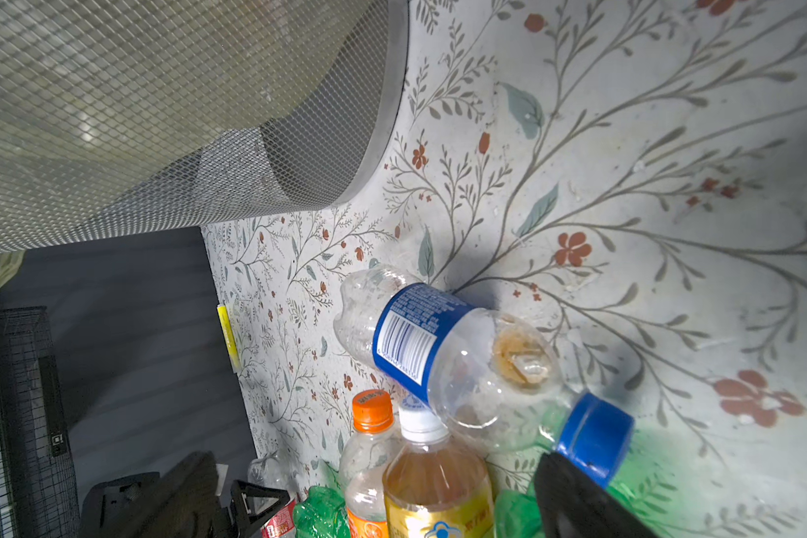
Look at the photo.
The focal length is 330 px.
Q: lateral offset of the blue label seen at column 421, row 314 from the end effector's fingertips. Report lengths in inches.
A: 0.8 inches right, roughly.
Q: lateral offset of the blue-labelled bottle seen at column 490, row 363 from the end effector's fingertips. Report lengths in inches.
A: 1.8 inches right, roughly.
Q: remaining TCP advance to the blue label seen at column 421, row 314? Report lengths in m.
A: Looks like 0.082 metres.
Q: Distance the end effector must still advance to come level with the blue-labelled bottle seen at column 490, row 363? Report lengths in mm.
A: 49 millimetres more.
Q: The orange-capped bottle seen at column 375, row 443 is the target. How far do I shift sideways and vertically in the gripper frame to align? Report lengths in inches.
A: It's 0.2 inches left and 4.6 inches down.
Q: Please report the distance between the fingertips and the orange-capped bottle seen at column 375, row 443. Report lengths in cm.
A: About 15.8 centimetres straight-line.
